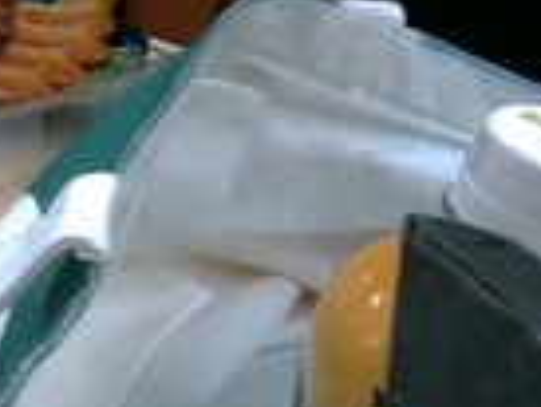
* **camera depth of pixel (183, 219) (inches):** 12.4
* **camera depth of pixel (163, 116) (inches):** 7.9
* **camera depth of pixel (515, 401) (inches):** 3.4
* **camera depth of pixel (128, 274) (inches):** 13.0
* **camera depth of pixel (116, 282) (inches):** 12.8
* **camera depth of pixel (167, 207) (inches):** 12.1
